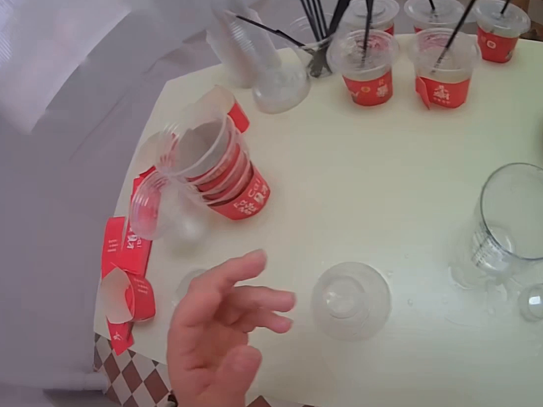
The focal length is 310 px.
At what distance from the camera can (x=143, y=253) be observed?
50.1 cm

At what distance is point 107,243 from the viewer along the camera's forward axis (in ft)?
1.83

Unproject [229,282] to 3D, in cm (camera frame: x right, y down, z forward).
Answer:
(-2.4, 4.3, 16.2)

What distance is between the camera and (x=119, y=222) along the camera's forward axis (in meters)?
0.56

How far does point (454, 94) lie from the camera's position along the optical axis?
0.34 m

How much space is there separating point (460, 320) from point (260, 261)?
0.26 m

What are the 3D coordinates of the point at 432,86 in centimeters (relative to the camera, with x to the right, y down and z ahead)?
(20.5, -16.2, 34.2)

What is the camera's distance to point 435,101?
0.37 meters

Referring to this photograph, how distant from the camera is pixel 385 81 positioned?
1.231 feet

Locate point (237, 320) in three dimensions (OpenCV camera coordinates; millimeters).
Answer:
(-25, 76, 189)

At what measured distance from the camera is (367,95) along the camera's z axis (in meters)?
0.40

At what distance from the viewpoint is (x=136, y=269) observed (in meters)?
0.50

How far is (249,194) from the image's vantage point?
39.1 cm
